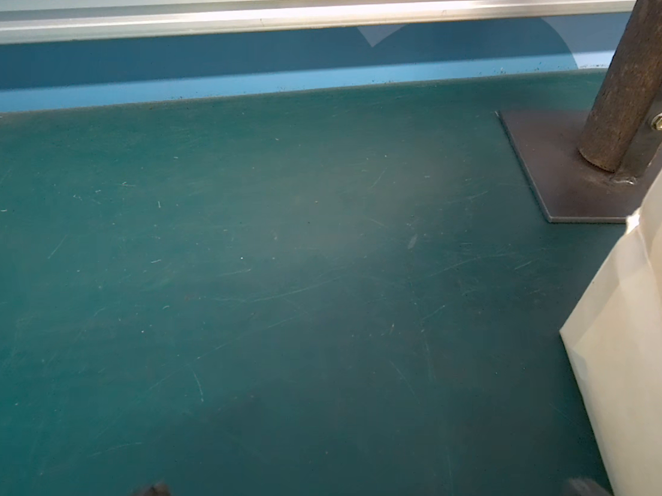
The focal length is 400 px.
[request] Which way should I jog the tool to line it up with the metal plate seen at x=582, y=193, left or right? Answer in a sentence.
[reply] I'd say right.
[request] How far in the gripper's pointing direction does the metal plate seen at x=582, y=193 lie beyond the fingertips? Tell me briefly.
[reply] 0.200 m.
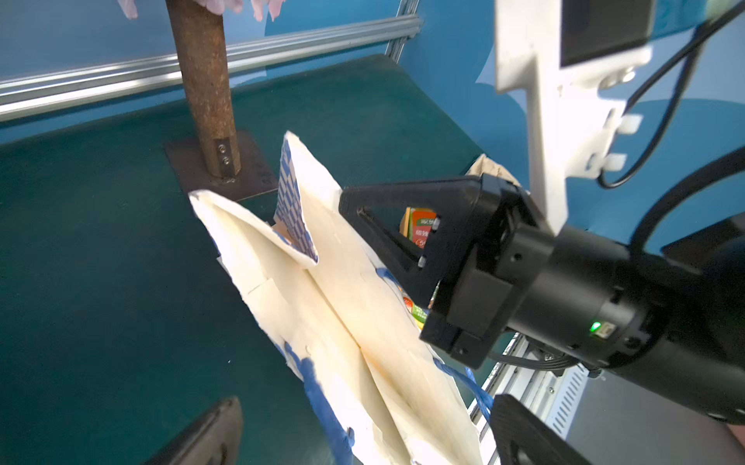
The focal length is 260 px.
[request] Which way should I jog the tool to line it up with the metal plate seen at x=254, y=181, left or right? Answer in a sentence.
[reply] I'd say left.
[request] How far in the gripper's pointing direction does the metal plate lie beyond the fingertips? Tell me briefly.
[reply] 0.378 m.
